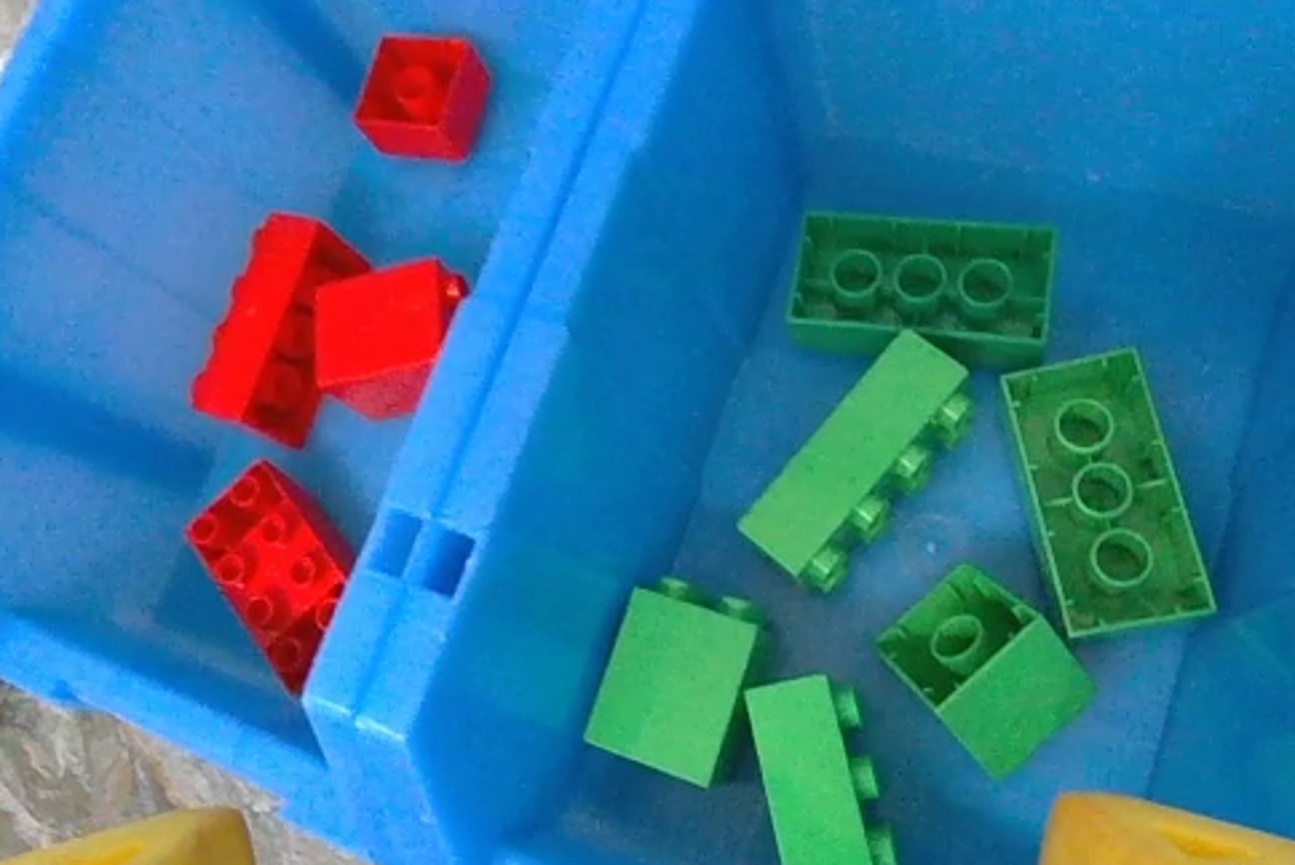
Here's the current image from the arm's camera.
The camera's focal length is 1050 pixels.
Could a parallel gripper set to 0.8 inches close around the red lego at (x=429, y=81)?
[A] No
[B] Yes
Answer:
[A]
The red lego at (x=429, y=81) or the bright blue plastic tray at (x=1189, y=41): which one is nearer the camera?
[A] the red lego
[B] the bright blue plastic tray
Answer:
[B]
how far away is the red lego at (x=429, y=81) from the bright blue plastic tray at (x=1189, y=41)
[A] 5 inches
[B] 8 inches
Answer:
[B]
